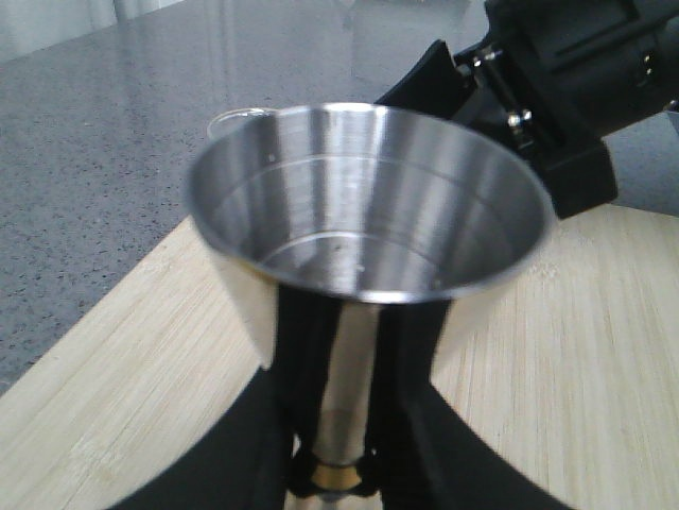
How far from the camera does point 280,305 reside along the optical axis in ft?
0.20

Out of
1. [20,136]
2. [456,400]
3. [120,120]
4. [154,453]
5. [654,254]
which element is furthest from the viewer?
[120,120]

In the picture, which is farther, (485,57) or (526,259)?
(485,57)

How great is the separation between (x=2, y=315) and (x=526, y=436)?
9.17 inches

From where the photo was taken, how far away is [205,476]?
0.209ft

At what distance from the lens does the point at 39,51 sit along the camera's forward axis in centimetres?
55.1

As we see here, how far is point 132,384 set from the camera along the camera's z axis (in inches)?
7.72

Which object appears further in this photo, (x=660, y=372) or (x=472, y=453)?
(x=660, y=372)

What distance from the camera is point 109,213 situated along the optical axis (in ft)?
1.05

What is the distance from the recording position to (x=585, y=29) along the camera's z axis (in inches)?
7.76

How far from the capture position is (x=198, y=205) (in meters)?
0.08

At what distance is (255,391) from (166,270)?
179 mm

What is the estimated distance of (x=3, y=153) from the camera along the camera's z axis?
37.1 centimetres

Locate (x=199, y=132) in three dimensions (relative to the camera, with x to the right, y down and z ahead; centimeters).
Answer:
(-11.2, -8.1, 42.0)

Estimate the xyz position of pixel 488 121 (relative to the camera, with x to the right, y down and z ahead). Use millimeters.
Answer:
(51, -38, 180)

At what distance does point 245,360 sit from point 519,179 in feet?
0.50

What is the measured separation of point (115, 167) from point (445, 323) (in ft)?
1.14

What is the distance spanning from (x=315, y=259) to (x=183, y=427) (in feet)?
0.35

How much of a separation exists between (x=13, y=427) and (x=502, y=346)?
186 millimetres

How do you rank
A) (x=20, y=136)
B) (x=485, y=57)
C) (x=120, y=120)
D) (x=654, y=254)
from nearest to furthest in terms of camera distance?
(x=485, y=57)
(x=654, y=254)
(x=20, y=136)
(x=120, y=120)

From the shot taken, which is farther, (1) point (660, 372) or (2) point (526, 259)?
(1) point (660, 372)

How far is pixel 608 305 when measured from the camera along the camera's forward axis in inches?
9.79

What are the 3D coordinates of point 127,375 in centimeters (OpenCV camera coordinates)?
(-8.0, 5.3, 19.9)
